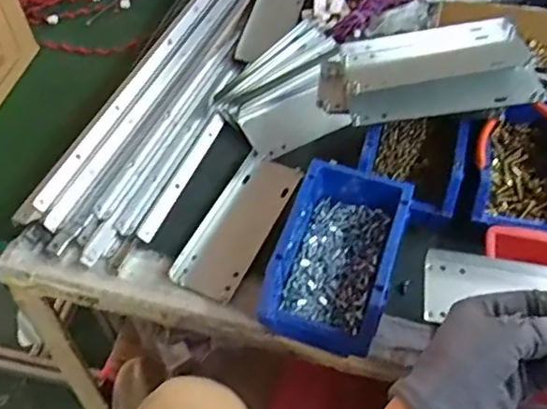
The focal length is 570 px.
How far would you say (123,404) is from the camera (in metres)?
0.820

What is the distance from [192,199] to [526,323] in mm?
353

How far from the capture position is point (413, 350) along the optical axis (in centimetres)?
50.9

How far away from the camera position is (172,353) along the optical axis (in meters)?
0.772

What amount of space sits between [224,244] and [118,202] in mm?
118

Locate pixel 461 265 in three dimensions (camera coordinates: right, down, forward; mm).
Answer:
(163, 53, 496)

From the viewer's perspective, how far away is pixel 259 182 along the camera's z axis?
2.030 ft

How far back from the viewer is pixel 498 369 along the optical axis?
0.366m

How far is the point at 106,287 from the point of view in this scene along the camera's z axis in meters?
0.540

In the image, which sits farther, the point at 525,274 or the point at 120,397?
the point at 120,397

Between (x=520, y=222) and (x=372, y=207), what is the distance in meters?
0.141

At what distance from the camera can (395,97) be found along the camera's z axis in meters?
0.549

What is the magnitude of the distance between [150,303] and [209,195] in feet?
0.453

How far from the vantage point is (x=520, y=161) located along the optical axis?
608 millimetres

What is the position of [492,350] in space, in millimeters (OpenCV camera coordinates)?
(139, 93, 364)

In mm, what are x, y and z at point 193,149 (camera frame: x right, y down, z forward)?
(-91, -62, 643)

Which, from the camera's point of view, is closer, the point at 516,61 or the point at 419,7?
the point at 516,61

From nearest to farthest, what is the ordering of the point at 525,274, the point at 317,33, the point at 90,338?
the point at 525,274 < the point at 317,33 < the point at 90,338

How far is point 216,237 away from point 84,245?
0.422 feet

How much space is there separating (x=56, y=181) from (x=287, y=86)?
10.99 inches

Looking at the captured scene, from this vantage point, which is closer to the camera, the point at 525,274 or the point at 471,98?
the point at 525,274

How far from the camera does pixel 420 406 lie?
35.3 centimetres

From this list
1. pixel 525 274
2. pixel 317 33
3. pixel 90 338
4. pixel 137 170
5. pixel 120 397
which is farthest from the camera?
pixel 90 338
